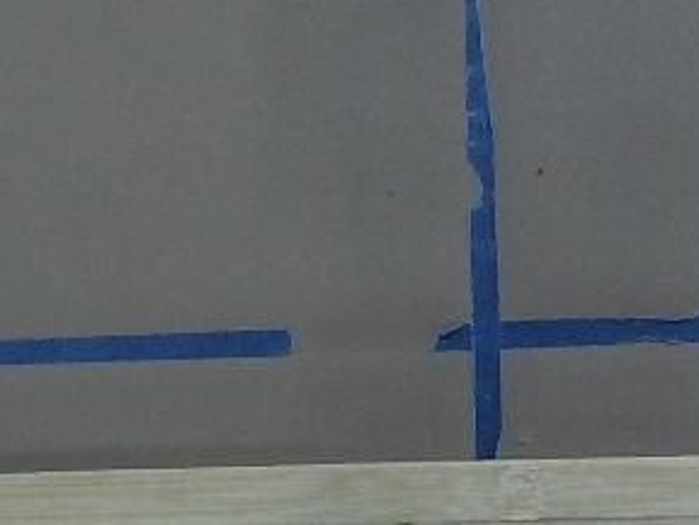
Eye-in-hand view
Q: 0.9 metres — is pixel (260, 307) closer than that to the camera? (Y/N)
A: Y
Q: How far away from the viewer does pixel (302, 193) sit?
A: roughly 0.419 metres
Q: How far off is pixel (120, 195) from whoever took this picture?
A: roughly 0.442 metres
Q: Pixel (370, 198) is how far from the camera?
A: roughly 0.411 metres
Q: distance pixel (302, 193) and pixel (120, 195)
A: roughly 0.073 metres
Q: If I'm looking through this camera, how far away is pixel (166, 127)?
A: roughly 0.438 metres
